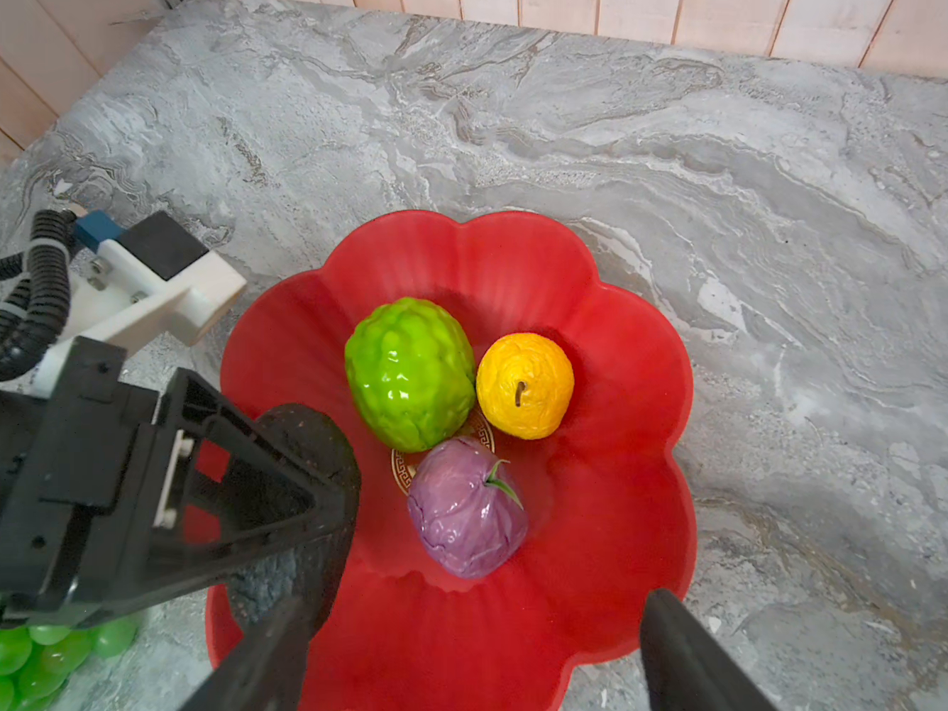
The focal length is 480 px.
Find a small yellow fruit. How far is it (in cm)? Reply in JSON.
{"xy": [526, 380], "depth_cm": 21.8}
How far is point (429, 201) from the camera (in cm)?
36.4
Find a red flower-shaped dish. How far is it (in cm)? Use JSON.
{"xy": [441, 661], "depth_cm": 20.9}
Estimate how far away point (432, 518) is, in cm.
20.6
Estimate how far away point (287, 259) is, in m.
0.364
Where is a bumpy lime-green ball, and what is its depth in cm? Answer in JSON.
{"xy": [409, 350], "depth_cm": 22.3}
